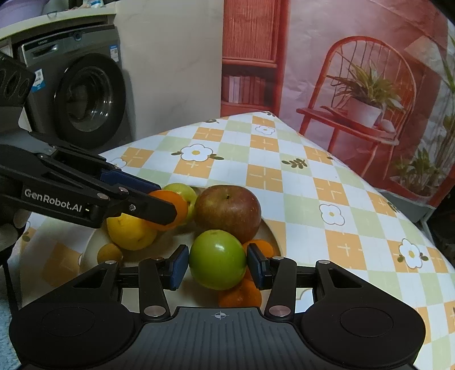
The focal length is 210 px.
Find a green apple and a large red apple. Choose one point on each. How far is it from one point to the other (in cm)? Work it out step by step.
Green apple: at (217, 255), depth ≈ 13.0 cm
Large red apple: at (229, 208), depth ≈ 18.6 cm
Gap across the image ≈ 2.9 cm
Depth gap = 18.6 - 13.0 = 5.6 cm
Total distance = √(gap across the image² + depth gap²) = √(2.9² + 5.6²) = 6.3 cm
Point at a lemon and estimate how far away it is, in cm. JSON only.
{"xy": [131, 233], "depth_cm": 18.0}
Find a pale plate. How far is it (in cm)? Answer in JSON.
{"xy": [192, 294], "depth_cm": 18.1}
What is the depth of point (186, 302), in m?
0.175
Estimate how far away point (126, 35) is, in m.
0.814
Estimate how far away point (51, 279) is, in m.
0.175
